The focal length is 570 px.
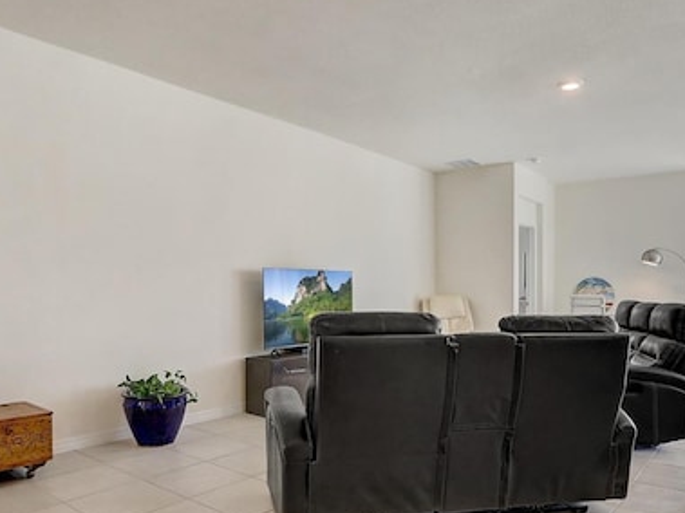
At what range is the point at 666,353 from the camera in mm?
4525

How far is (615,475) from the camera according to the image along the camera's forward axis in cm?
286

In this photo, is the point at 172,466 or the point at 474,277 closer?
the point at 172,466

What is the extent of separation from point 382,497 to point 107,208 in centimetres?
281

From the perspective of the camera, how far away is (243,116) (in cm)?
516

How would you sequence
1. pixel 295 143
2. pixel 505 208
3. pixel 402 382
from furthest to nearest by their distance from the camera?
pixel 505 208, pixel 295 143, pixel 402 382

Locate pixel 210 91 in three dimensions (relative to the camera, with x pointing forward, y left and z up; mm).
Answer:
(4707, 1071, 1339)

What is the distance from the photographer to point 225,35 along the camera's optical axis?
3649mm

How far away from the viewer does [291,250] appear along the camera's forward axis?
18.5 feet

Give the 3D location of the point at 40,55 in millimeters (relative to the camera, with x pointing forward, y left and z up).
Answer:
(3820, 1983, 1321)

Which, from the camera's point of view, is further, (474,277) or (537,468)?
(474,277)

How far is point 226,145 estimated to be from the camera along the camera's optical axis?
16.5 ft

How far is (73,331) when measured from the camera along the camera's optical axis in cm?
392

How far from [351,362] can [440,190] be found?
5739mm

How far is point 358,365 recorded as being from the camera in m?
2.52

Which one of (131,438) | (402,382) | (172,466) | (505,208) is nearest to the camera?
(402,382)

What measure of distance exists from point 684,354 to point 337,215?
11.4 ft

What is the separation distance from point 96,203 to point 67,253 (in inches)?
16.5

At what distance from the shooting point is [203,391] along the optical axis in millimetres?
4768

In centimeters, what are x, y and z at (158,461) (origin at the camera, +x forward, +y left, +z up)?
(370, 120, -134)

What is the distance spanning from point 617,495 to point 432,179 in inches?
218

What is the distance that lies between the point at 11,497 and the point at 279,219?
10.4 ft

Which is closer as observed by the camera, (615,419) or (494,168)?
(615,419)
